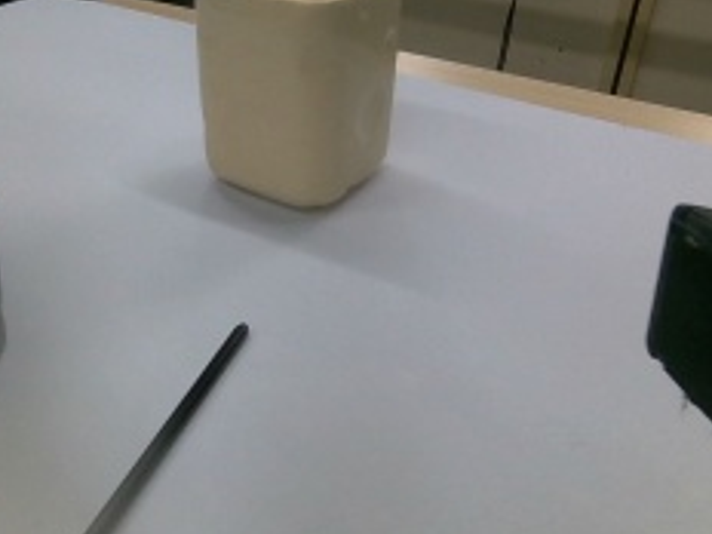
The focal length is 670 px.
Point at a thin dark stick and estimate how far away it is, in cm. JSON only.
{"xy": [179, 418], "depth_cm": 22.7}
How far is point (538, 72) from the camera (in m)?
1.508
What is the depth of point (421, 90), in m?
0.477
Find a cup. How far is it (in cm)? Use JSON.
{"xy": [299, 10], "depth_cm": 28.4}
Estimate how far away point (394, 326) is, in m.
0.268
